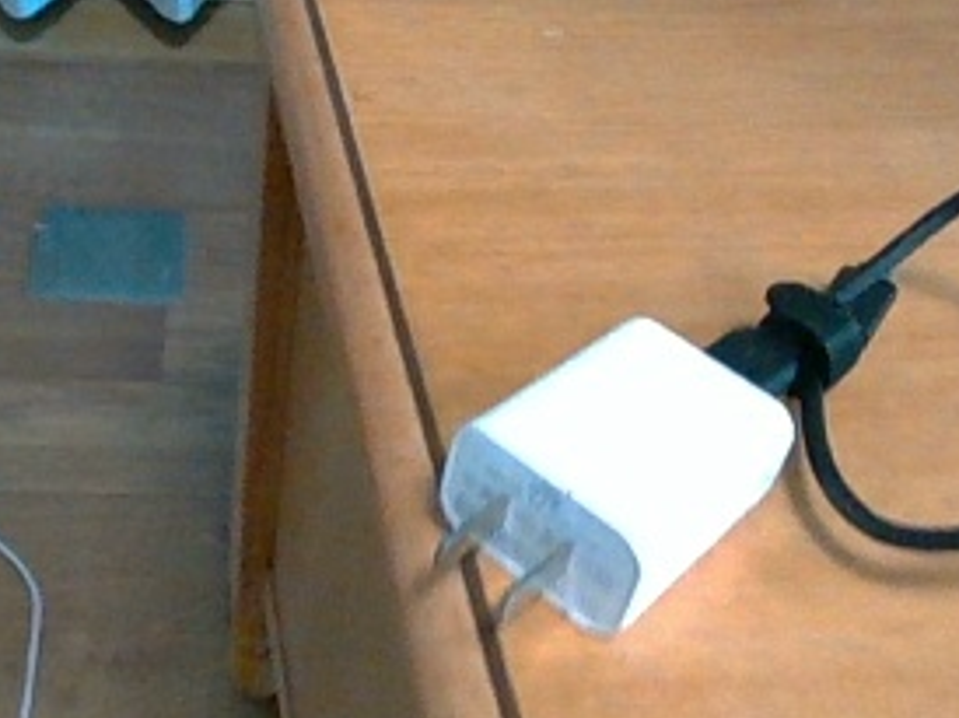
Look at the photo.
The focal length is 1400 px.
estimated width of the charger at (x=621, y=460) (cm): 5.2
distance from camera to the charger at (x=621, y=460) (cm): 22.5
